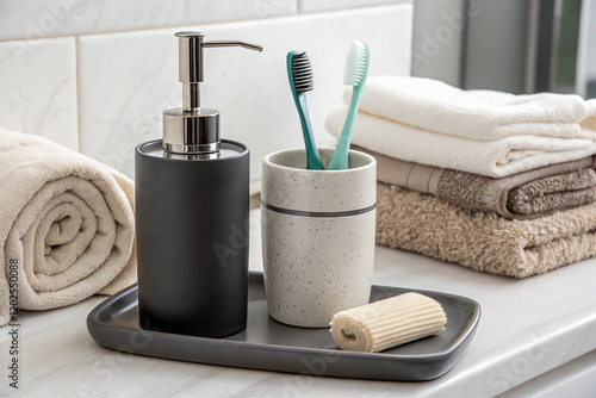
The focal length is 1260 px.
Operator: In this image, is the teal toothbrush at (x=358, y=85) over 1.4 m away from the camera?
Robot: no
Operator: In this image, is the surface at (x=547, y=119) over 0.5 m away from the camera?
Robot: yes
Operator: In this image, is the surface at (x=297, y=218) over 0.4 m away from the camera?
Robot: yes
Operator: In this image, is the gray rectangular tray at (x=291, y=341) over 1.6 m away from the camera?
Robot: no
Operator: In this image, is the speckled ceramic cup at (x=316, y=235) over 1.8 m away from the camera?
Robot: no
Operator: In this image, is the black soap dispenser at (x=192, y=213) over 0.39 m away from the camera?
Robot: yes
